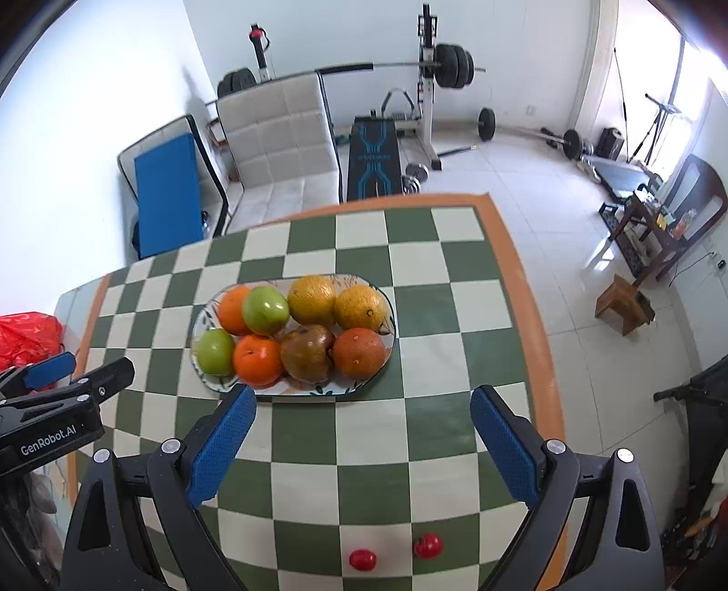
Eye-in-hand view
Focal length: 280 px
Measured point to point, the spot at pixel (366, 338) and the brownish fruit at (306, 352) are 6.1 centimeters apart.
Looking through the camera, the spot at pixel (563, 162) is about 166.5 centimeters away.
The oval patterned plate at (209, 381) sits 31.3 centimeters from the camera.
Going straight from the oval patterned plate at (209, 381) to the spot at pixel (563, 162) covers 267.4 centimeters.
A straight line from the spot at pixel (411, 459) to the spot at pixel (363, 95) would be 213.7 centimeters long.
